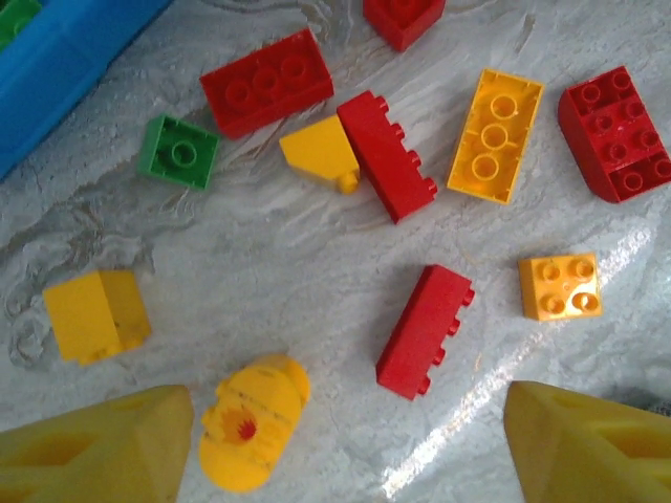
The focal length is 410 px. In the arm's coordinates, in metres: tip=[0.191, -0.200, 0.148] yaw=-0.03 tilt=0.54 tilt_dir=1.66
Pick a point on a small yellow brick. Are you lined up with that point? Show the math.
Small yellow brick: pixel (560, 285)
Spot straight below the gripper: (363, 337)
Gap right in the image: about 0.098 m
Gap up in the image: about 0.028 m
Image right, in the arm's axes = (cos(yaw), sin(yaw)) = (cos(-0.03), sin(-0.03)) = (1.000, -0.030)
Image up, in the arm's axes = (-sin(yaw), cos(yaw)) = (0.030, 1.000)
Move = gap right * image right + gap up * image up = 0.098 * (1.000, -0.030) + 0.028 * (0.030, 1.000) = (0.099, 0.025) m
New position = tip + move = (0.191, -0.200) + (0.099, 0.025) = (0.290, -0.175) m
Length of the move = sqrt(0.099^2 + 0.025^2) = 0.102 m
Lined up (within 0.02 m)? 0.102 >= 0.02, so no
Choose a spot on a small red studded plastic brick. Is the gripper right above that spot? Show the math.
Small red studded plastic brick: pixel (278, 81)
Spot straight below the gripper: (363, 337)
Gap right in the image: about -0.043 m
Gap up in the image: about 0.135 m
Image right, in the arm's axes = (cos(yaw), sin(yaw)) = (cos(-0.03), sin(-0.03)) = (1.000, -0.030)
Image up, in the arm's axes = (-sin(yaw), cos(yaw)) = (0.030, 1.000)
Move = gap right * image right + gap up * image up = -0.043 * (1.000, -0.030) + 0.135 * (0.030, 1.000) = (-0.039, 0.136) m
New position = tip + move = (0.191, -0.200) + (-0.039, 0.136) = (0.152, -0.064) m
Length of the move = sqrt((-0.039)^2 + 0.136^2) = 0.141 m
Lined up (within 0.02 m)? 0.141 >= 0.02, so no
